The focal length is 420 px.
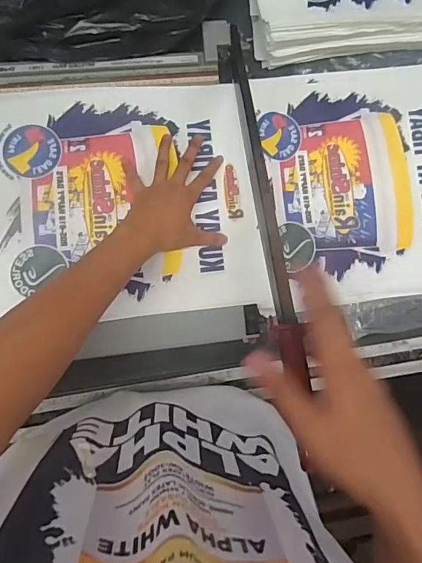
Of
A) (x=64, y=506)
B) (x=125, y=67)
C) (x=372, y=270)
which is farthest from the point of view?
(x=372, y=270)

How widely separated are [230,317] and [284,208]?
6.94 inches

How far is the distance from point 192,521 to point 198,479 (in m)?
0.06

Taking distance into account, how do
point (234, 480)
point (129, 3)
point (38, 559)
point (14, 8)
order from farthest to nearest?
point (129, 3), point (14, 8), point (234, 480), point (38, 559)

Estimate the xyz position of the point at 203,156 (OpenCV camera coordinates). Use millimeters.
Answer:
(-11, -184, 590)

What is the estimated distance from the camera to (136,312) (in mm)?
593

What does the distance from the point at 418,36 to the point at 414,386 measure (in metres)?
1.23

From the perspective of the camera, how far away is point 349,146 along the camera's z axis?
0.62 m

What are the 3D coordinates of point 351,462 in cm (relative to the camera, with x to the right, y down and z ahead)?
(9.7, 12.0, 31.0)

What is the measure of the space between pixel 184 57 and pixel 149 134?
0.418 ft

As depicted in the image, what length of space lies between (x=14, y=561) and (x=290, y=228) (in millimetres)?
481

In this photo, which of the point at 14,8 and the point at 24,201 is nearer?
the point at 14,8

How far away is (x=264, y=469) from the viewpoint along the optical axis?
0.41m

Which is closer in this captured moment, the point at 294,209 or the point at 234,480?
the point at 234,480

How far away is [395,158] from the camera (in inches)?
24.72

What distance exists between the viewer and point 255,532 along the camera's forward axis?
324 mm

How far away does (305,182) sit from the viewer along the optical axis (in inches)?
24.47

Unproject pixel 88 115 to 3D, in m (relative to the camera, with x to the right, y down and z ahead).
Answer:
(-0.174, -0.239, 0.577)

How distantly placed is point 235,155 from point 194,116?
0.08 m

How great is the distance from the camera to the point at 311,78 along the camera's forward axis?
611 mm

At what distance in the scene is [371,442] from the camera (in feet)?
1.02

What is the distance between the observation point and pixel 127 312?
592 mm

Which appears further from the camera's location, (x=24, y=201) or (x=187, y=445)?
(x=24, y=201)
